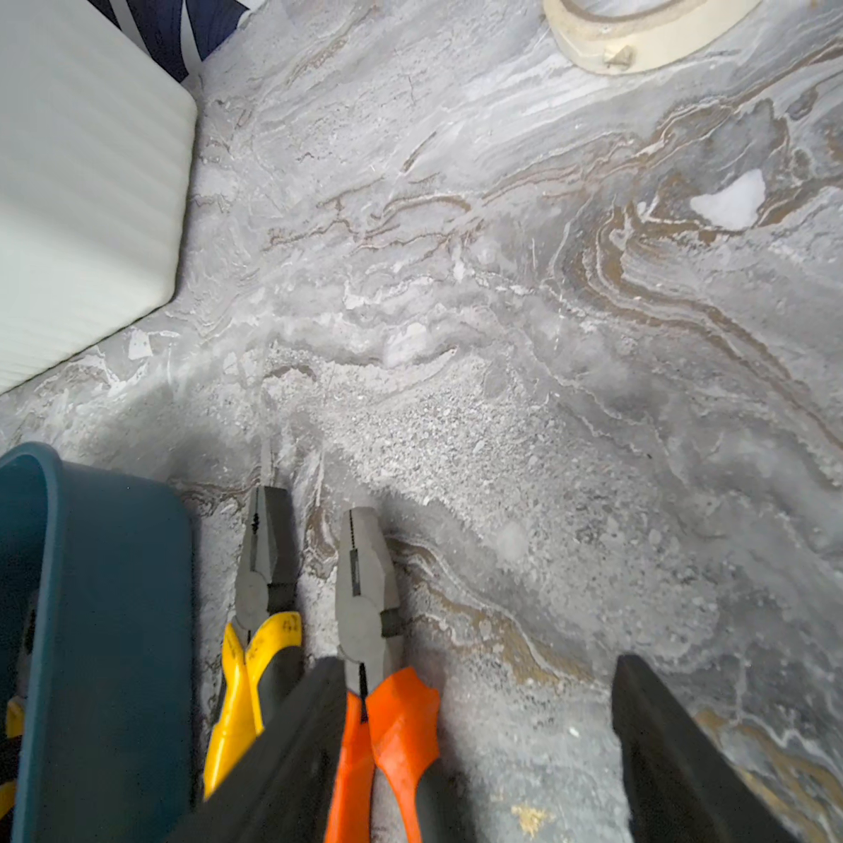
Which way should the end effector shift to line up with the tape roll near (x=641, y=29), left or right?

right

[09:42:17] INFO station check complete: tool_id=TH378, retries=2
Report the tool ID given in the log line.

TH378

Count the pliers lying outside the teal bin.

two

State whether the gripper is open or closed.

The gripper is open.

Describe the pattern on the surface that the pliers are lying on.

grey marbling with brown and white veins

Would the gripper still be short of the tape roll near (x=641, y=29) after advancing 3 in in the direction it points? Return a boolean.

true

